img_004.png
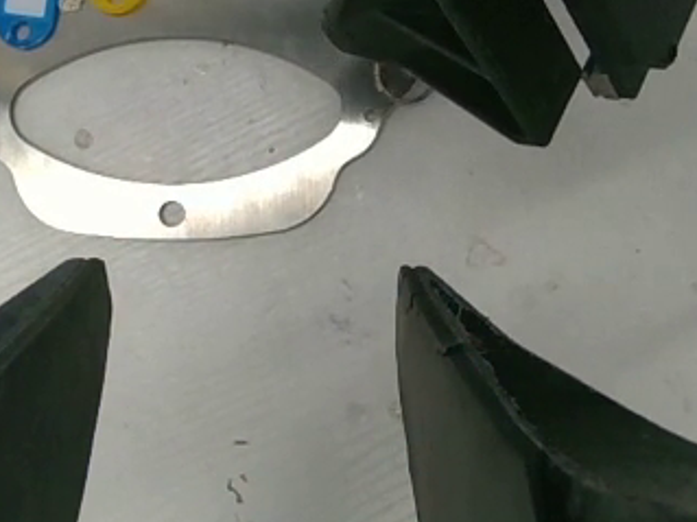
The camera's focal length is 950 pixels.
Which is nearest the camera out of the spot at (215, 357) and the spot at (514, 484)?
spot at (514, 484)
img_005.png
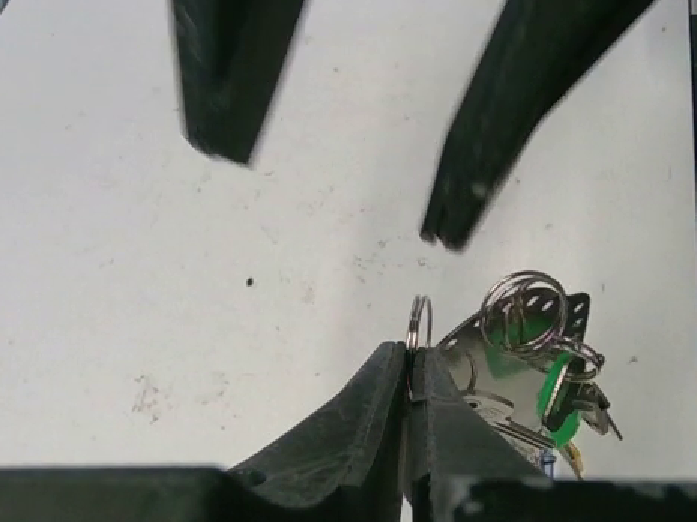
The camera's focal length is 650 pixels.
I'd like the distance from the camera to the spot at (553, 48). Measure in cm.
8.3
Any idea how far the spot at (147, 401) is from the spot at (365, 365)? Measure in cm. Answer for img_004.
7.5
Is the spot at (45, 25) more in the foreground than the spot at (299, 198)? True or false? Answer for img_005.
False
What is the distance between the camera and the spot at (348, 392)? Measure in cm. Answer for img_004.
32.4
